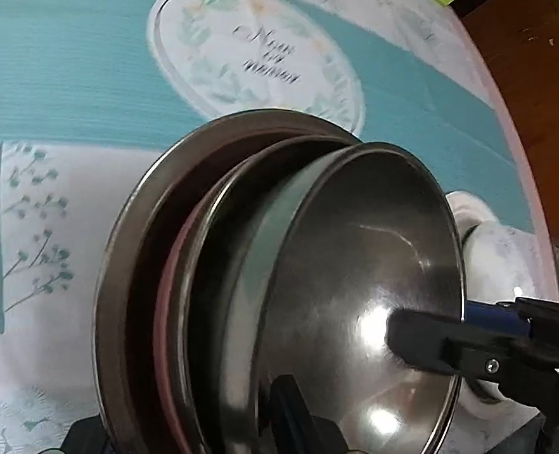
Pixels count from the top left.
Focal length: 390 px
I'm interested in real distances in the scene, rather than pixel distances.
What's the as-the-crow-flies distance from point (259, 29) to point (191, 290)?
Around 12.0 inches, point to point.
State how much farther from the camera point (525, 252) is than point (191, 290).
Estimated 16.2 inches.
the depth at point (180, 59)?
Around 10.3 inches.
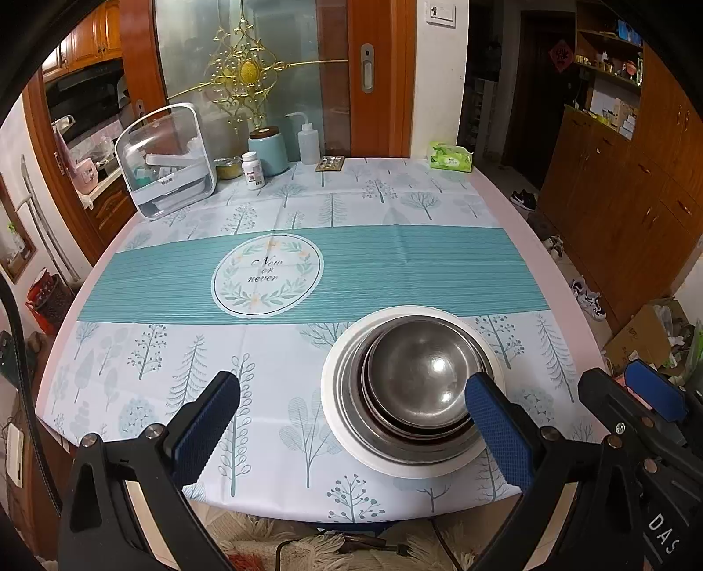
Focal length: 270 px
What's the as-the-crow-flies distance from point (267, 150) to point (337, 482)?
Around 29.6 inches, point to point.
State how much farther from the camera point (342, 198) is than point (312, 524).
Estimated 15.0 inches.
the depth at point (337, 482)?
Around 9.6 inches.
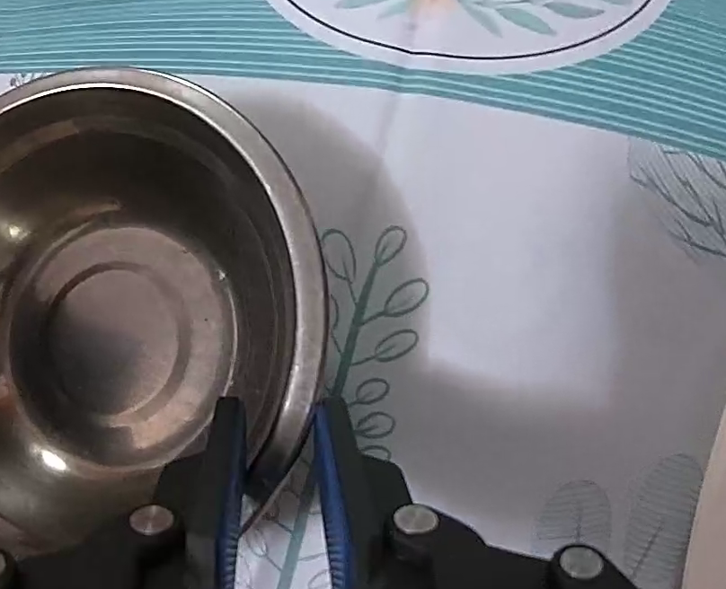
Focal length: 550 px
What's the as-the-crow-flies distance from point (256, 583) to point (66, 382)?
Around 3.7 inches, point to point.
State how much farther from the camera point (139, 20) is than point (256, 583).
Estimated 2.4 inches.
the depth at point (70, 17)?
Around 8.9 inches.
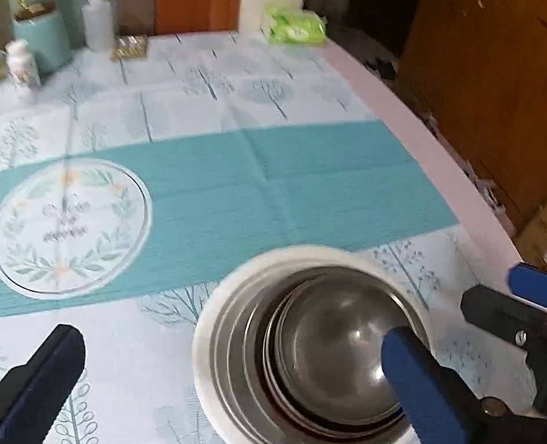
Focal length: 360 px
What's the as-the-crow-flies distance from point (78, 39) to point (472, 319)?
Around 32.6 inches, point to point.
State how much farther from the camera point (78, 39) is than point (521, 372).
Estimated 11.8 inches.
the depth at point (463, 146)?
Around 71.6 inches.
